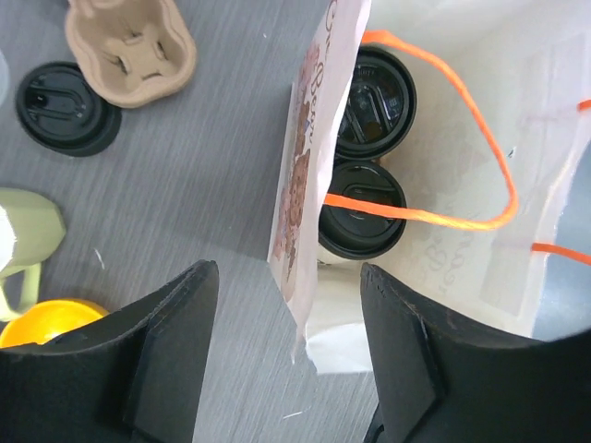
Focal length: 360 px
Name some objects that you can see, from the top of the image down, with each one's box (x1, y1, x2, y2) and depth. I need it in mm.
cardboard cup carrier: [269, 0, 591, 373], 248 mm
cardboard cup carrier: [66, 0, 197, 108], 373 mm
black plastic cup lid: [336, 46, 416, 160], 282 mm
black plastic cup lid: [16, 62, 122, 157], 344 mm
black plastic cup lid: [319, 162, 406, 260], 282 mm
light green mug: [0, 188, 66, 321], 312 mm
white paper cup: [317, 244, 353, 265], 414 mm
yellow bowl: [0, 299, 108, 348], 362 mm

